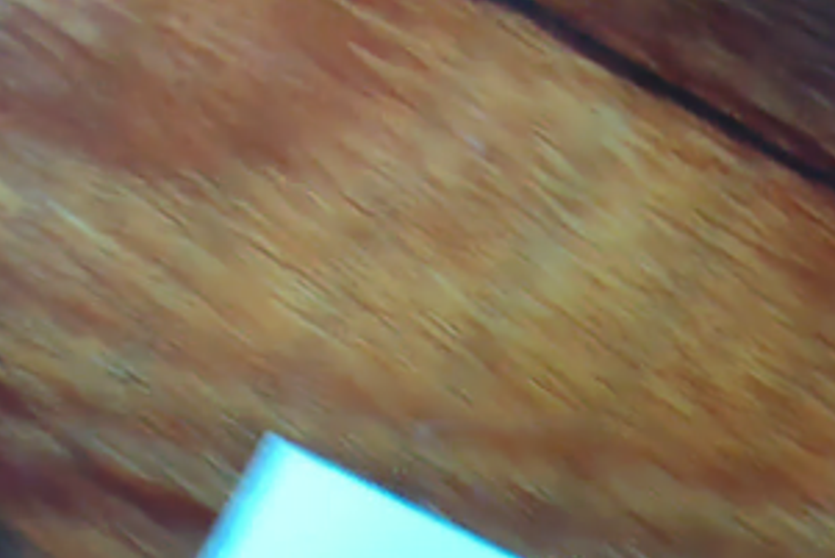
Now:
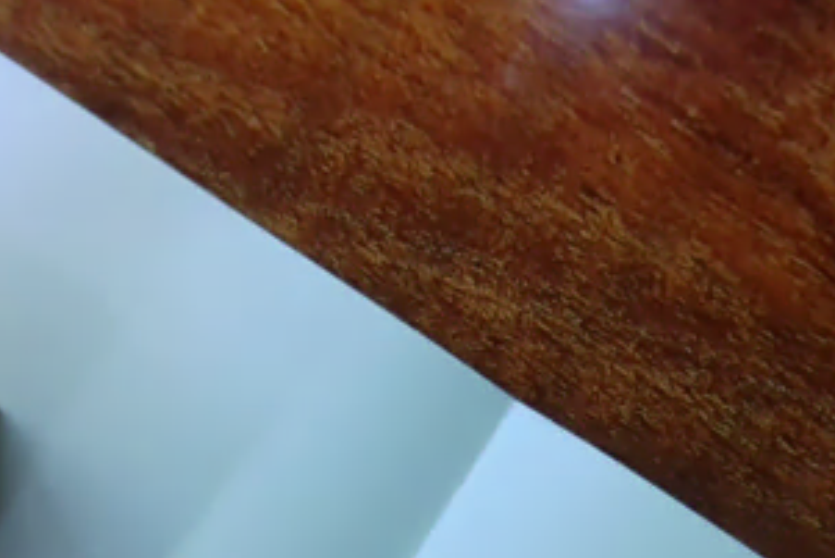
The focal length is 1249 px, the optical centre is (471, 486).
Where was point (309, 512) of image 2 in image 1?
out of view
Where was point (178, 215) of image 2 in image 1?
out of view
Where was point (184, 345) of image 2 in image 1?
out of view
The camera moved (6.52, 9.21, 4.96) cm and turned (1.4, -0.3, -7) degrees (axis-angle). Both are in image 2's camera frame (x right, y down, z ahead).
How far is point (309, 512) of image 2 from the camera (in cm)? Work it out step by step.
In image 1: out of view, so can't triangulate
Depth ~ 28.4 cm
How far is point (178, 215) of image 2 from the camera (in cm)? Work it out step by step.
In image 1: out of view, so can't triangulate
Depth ~ 28.2 cm
